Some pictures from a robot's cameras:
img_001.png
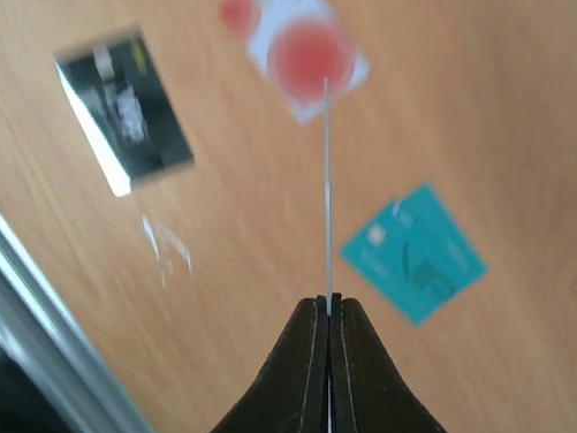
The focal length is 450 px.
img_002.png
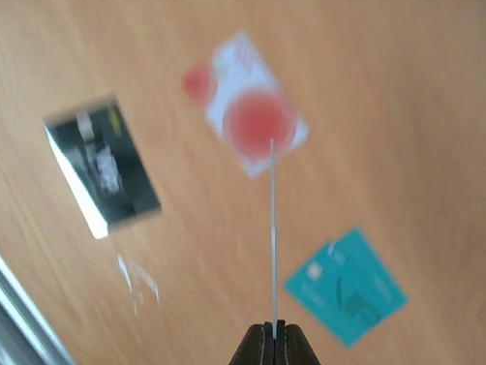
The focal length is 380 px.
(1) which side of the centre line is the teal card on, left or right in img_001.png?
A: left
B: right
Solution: B
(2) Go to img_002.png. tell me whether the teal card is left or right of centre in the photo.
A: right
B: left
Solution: A
